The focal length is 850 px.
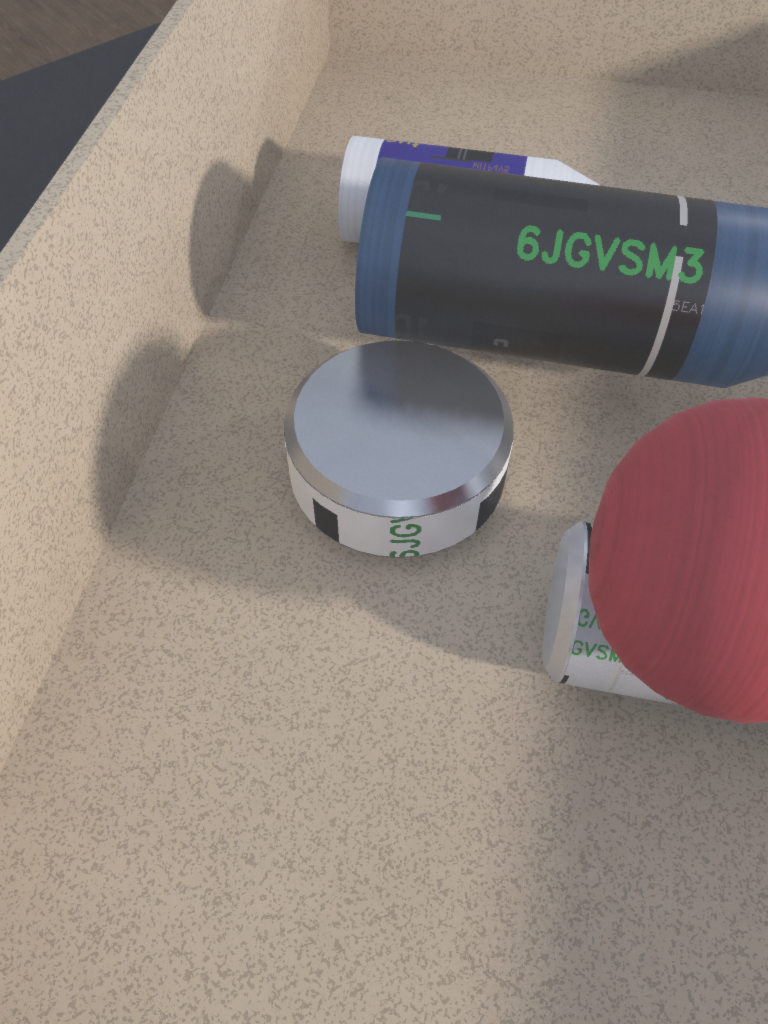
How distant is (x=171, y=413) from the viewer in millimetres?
358

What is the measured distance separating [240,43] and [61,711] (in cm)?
29.1

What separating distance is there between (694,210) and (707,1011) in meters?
0.249

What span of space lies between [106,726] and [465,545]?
0.464 feet

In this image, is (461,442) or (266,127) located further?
(266,127)

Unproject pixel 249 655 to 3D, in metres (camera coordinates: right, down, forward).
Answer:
(-0.047, 0.050, 0.295)

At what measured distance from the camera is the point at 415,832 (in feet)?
0.860

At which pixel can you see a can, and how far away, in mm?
(398, 448), 303 mm

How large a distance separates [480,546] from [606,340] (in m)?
0.087

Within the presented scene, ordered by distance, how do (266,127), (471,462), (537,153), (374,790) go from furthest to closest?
(537,153)
(266,127)
(471,462)
(374,790)

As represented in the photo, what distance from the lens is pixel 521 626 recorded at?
30.2cm

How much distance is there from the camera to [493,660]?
29.5 centimetres

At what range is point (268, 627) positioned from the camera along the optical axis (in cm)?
30.2

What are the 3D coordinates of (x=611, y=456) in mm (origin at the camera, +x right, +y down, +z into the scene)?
(92, -23, 346)

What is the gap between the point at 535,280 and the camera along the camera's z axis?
0.294 m

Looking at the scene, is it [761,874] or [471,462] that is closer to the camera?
[761,874]

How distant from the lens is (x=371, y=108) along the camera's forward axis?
490mm

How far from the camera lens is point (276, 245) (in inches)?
16.55
